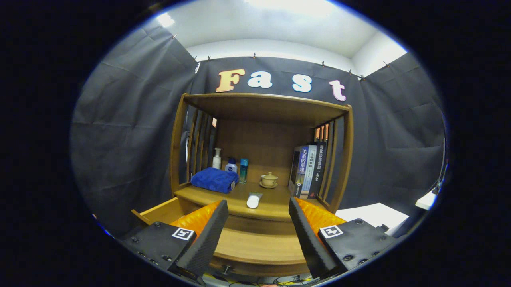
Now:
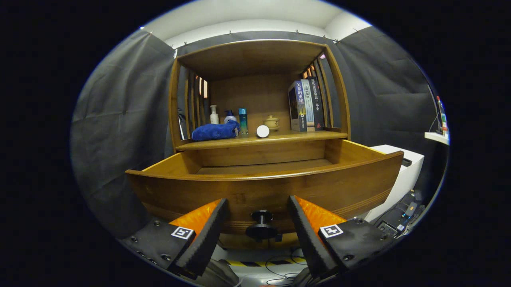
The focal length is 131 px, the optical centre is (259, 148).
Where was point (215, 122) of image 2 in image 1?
[217, 166]
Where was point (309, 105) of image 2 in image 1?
[309, 174]
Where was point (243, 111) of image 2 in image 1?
[245, 163]
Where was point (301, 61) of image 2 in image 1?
[317, 119]
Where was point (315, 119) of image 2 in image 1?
[311, 189]
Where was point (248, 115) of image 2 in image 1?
[249, 166]
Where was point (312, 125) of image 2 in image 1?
[306, 193]
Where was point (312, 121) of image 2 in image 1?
[307, 190]
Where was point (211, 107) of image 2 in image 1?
[215, 149]
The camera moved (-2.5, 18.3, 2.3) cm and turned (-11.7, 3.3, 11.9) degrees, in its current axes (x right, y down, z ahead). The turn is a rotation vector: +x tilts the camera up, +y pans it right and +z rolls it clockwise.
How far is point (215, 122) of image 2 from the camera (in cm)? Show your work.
Same point in image 1: (217, 166)
Lens distortion: too large to triangulate
Depth by eye ≈ 66.8 cm
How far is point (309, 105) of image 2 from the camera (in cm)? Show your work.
Same point in image 1: (309, 174)
Lens distortion: too large to triangulate
Depth by eye ≈ 47.9 cm
